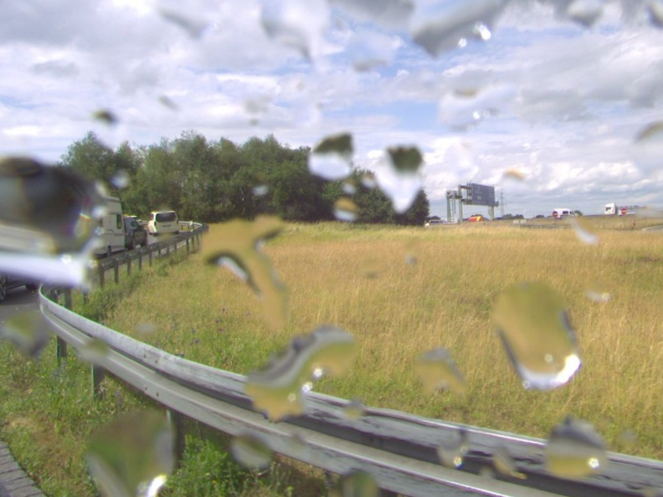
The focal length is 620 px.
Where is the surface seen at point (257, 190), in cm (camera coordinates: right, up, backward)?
(-859, 659, -7592)

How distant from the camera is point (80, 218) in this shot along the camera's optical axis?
2471 centimetres

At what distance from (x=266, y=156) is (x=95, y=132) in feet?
72.7

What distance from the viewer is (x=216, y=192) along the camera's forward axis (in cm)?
7736

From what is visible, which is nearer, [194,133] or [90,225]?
[90,225]

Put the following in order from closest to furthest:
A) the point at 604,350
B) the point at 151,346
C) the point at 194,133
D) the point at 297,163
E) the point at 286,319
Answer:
the point at 151,346 → the point at 604,350 → the point at 286,319 → the point at 297,163 → the point at 194,133

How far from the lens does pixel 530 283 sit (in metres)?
17.2

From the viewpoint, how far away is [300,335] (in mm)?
9499

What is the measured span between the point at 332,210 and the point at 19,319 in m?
68.5

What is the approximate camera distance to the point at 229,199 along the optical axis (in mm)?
77139

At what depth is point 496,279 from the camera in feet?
59.5

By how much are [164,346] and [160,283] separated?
9.71 metres

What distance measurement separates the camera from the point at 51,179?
275ft

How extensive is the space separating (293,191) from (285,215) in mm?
4189

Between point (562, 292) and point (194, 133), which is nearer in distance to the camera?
point (562, 292)

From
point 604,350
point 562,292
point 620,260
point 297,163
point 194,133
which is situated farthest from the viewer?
point 194,133

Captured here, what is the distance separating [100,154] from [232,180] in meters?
18.8

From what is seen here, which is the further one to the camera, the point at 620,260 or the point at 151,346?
the point at 620,260

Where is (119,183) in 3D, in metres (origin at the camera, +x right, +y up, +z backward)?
(-26.55, 7.93, -83.06)

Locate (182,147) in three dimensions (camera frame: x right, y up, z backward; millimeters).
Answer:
(-18627, 12322, -82022)

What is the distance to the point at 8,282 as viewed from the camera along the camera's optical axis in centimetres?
1444

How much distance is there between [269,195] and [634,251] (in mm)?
60088

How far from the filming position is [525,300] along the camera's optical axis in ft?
48.3
